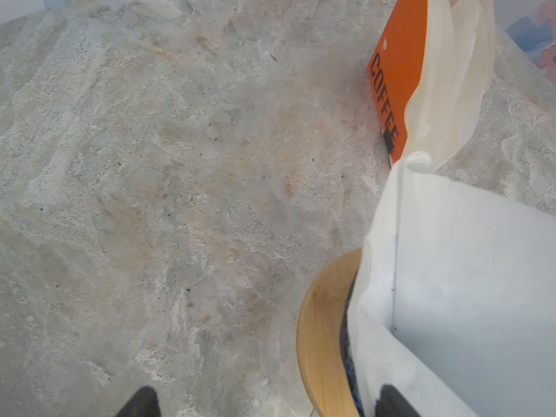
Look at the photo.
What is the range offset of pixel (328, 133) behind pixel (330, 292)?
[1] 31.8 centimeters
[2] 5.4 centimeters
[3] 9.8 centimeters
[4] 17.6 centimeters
4
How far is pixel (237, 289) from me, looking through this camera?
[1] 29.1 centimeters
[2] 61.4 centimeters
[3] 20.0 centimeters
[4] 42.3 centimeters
1
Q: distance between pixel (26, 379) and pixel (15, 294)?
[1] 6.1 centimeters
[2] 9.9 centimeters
1
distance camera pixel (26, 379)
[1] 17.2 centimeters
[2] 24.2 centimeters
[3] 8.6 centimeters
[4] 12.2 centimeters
2
